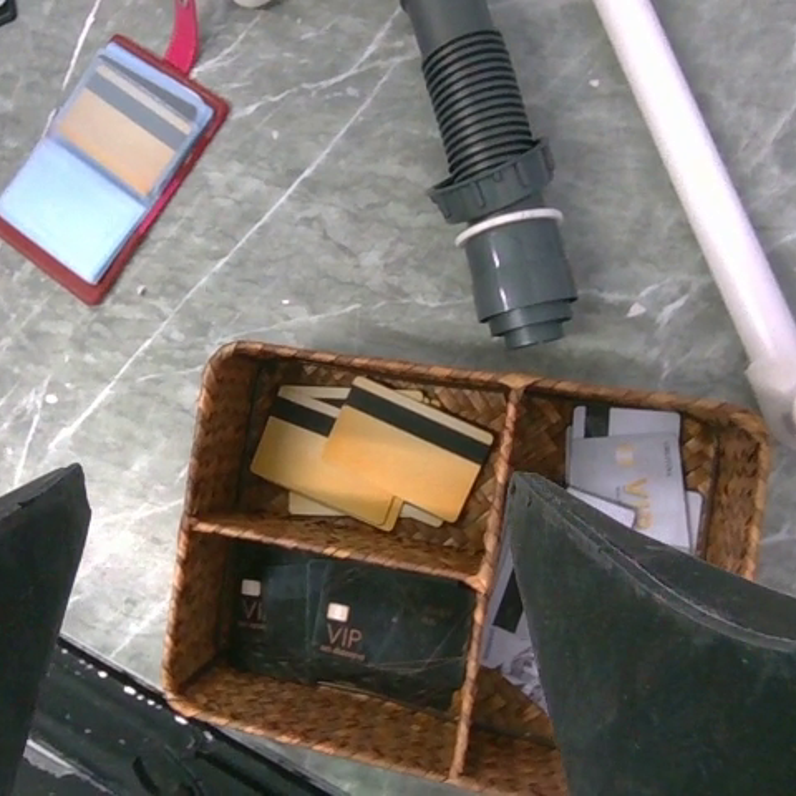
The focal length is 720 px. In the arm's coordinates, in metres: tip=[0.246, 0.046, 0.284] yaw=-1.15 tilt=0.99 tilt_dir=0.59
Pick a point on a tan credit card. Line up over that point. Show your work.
Tan credit card: at (413, 448)
Going straight down, the gripper lands at: (432, 472)
Error right in the image ~ -0.010 m
Error up in the image ~ 0.014 m
Image right, in the arm's axes = (cos(yaw), sin(yaw)) = (cos(-1.15), sin(-1.15)) = (0.408, -0.913)
Image up, in the arm's axes = (-sin(yaw), cos(yaw)) = (0.913, 0.408)
Move = error right * image right + error up * image up = -0.010 * (0.408, -0.913) + 0.014 * (0.913, 0.408) = (0.009, 0.015) m
New position = tip + move = (0.246, 0.046) + (0.009, 0.015) = (0.255, 0.061) m
Distance to move = sqrt(0.009**2 + 0.015**2) = 0.017 m
Already lined up (within 0.02 m)? 0.017 < 0.02, so yes
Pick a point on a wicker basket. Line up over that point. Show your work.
Wicker basket: at (403, 742)
Going straight down, the gripper lands at: (432, 472)
Error right in the image ~ -0.011 m
Error up in the image ~ -0.135 m
Image right, in the arm's axes = (cos(yaw), sin(yaw)) = (cos(-1.15), sin(-1.15)) = (0.408, -0.913)
Image up, in the arm's axes = (-sin(yaw), cos(yaw)) = (0.913, 0.408)
Move = error right * image right + error up * image up = -0.011 * (0.408, -0.913) + (-0.135) * (0.913, 0.408) = (-0.128, -0.045) m
New position = tip + move = (0.246, 0.046) + (-0.128, -0.045) = (0.118, 0.001) m
Distance to move = sqrt((-0.128)**2 + (-0.045)**2) = 0.136 m
Already lined up (within 0.02 m)? 0.136 >= 0.02, so no
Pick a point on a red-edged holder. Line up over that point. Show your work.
Red-edged holder: at (174, 65)
Going straight down, the gripper lands at: (432, 472)
Error right in the image ~ -0.165 m
Error up in the image ~ 0.267 m
Image right, in the arm's axes = (cos(yaw), sin(yaw)) = (cos(-1.15), sin(-1.15)) = (0.408, -0.913)
Image up, in the arm's axes = (-sin(yaw), cos(yaw)) = (0.913, 0.408)
Move = error right * image right + error up * image up = -0.165 * (0.408, -0.913) + 0.267 * (0.913, 0.408) = (0.176, 0.260) m
New position = tip + move = (0.246, 0.046) + (0.176, 0.260) = (0.422, 0.306) m
Distance to move = sqrt(0.176**2 + 0.260**2) = 0.314 m
Already lined up (within 0.02 m)? 0.314 >= 0.02, so no
